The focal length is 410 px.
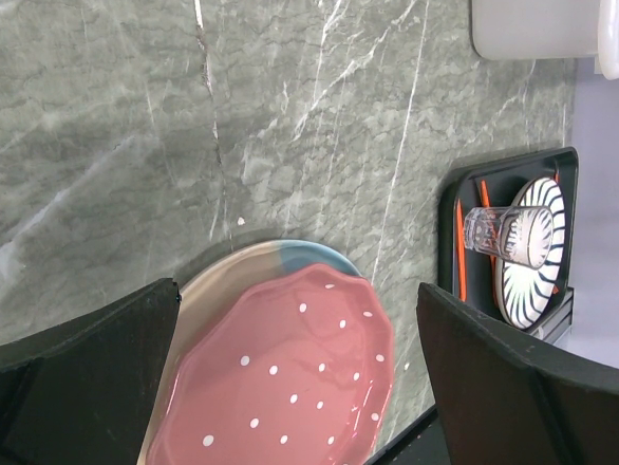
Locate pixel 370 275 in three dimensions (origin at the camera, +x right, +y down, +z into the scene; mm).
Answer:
(51, 36, 349)

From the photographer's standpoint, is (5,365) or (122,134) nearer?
(5,365)

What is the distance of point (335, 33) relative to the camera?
0.289 metres

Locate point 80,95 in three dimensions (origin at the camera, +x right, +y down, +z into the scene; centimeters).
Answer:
(-10.6, -6.4, 19.3)

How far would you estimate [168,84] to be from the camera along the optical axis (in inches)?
8.60

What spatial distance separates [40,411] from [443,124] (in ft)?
1.263

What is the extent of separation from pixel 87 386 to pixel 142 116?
0.518ft

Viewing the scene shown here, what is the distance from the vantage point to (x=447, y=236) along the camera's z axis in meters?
0.399

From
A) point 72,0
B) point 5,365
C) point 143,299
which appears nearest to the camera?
point 5,365

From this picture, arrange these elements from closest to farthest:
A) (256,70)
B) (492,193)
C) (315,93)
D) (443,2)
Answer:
(256,70) < (315,93) < (443,2) < (492,193)

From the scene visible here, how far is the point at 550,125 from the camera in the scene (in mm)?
561

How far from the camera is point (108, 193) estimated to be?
206mm

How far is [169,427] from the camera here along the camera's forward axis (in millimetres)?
220

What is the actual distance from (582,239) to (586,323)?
160 mm

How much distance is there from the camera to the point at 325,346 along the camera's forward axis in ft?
0.974

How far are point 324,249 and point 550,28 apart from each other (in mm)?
263

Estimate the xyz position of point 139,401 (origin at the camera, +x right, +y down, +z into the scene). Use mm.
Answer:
(-48, 48, 116)

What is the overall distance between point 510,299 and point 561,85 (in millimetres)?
309

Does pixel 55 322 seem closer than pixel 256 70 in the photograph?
Yes

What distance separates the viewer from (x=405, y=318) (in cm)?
39.1

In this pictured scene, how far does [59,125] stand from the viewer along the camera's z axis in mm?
189

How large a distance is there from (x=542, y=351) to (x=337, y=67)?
25.4 cm
